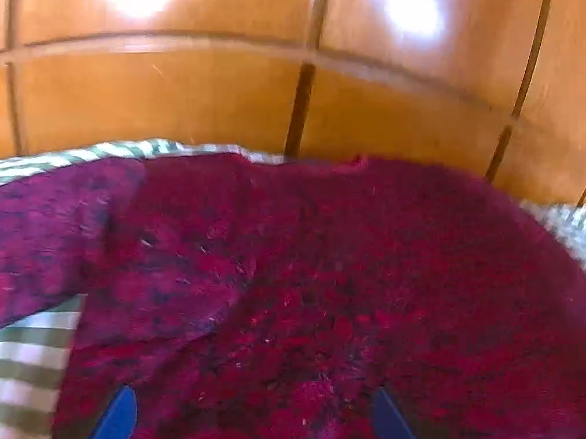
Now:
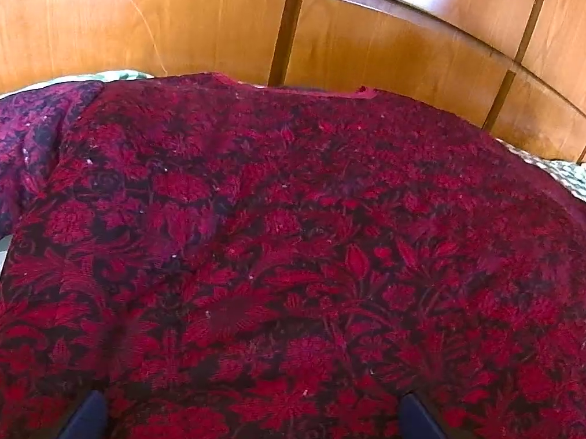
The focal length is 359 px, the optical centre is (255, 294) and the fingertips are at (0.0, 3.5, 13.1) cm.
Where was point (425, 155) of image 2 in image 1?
[409, 228]
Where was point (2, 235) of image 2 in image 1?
[70, 296]
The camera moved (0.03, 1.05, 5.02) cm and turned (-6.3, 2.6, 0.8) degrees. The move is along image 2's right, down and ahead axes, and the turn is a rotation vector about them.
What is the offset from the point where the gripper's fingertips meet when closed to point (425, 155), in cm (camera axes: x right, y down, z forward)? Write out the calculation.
In image 1: (409, 228)
Lens distortion: too large to triangulate
Depth ≈ 18.7 cm
Right of the camera ≈ 10.2 cm
Down from the camera ≈ -8.3 cm
Offset = (right, down, depth) - fingertips = (10.2, -8.3, 18.7) - (0.0, 3.5, 13.1) = (10.2, -11.8, 5.6) cm
Between the fingers? no
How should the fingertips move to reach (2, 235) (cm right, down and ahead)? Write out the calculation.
In image 1: (70, 296)
Lens distortion: too large to triangulate
Depth ≈ 14.0 cm
Right of the camera ≈ -12.3 cm
Down from the camera ≈ -2.9 cm
Offset = (right, down, depth) - fingertips = (-12.3, -2.9, 14.0) - (0.0, 3.5, 13.1) = (-12.3, -6.4, 0.9) cm
Between the fingers? no
